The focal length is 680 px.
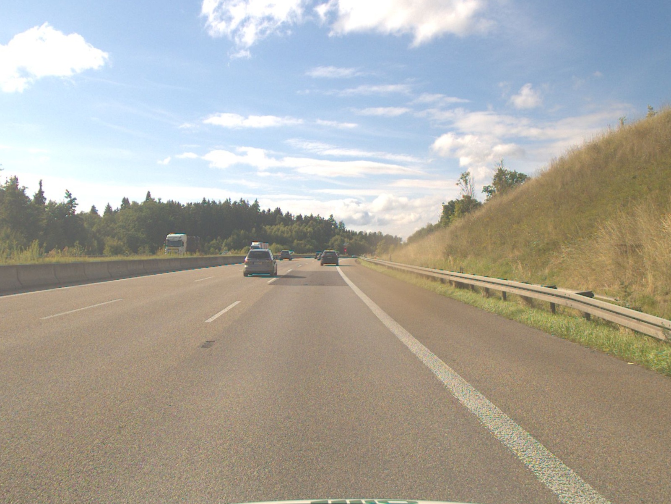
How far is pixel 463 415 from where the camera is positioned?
6515mm

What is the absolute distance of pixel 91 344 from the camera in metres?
11.0

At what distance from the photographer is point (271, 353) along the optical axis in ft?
33.7

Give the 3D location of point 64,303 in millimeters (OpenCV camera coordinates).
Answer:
(-7555, 1359, 18791)

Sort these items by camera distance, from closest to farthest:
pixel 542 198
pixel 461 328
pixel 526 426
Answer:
1. pixel 526 426
2. pixel 461 328
3. pixel 542 198

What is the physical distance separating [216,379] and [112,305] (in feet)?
36.9

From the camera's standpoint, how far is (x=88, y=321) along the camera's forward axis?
14365 mm

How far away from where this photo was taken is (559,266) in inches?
965

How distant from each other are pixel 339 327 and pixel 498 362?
4664 millimetres

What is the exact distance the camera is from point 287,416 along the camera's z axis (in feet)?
20.7

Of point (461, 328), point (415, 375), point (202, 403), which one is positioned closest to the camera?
point (202, 403)

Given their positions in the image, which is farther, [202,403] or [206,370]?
[206,370]

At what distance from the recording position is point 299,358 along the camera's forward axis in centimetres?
981

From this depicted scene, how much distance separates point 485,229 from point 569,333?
33198mm

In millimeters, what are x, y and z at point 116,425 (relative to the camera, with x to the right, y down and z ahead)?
(-1897, 1426, 5850)

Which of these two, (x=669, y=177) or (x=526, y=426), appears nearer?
(x=526, y=426)

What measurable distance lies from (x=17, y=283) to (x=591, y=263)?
64.2 ft

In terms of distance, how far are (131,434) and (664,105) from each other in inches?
1402

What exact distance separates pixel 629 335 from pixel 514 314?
5.62 metres

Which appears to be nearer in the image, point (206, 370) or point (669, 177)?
point (206, 370)

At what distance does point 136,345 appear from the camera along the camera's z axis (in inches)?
428

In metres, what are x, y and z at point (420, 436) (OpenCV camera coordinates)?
(0.72, 1.47, 5.68)

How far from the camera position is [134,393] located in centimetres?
727
